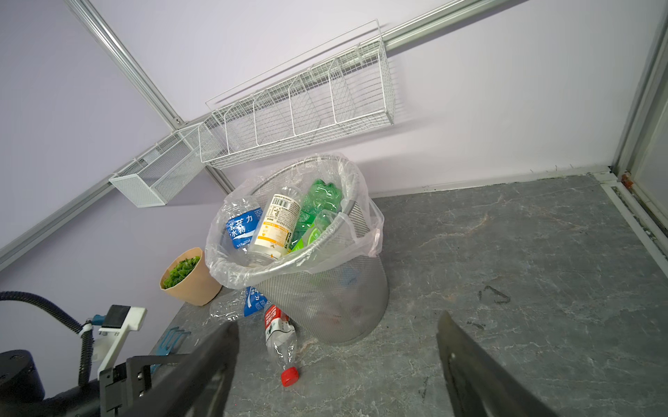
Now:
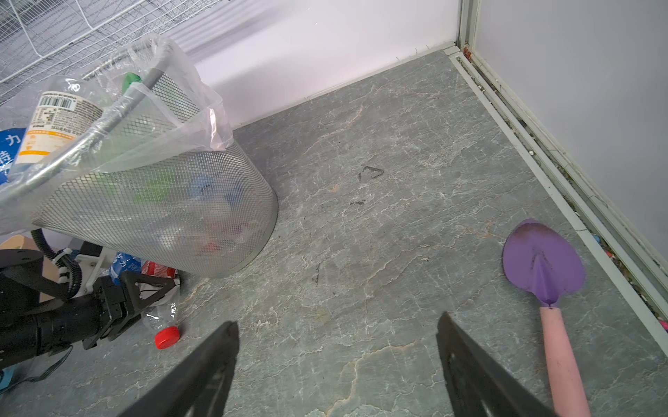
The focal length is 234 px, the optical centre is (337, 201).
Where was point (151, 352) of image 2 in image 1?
[262, 388]
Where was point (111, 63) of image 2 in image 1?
[303, 162]
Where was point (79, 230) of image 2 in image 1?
[269, 294]
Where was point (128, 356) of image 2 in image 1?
[245, 381]
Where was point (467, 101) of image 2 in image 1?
[629, 249]
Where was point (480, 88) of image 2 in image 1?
[649, 234]
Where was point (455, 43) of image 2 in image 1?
[610, 168]
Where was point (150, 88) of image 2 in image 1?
[348, 214]
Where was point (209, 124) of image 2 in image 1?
[373, 239]
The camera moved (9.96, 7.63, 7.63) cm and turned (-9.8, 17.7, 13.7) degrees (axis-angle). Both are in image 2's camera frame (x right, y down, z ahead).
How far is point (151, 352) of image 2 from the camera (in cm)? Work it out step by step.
Match in image 1: (262, 388)
Lens distortion: small, but non-square pixels can throw off triangulation
Depth ~ 40.0 cm
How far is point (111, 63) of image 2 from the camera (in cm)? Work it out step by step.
Match in image 1: (303, 162)
Lens distortion: small, but non-square pixels can throw off triangulation
Depth ~ 35.1 cm
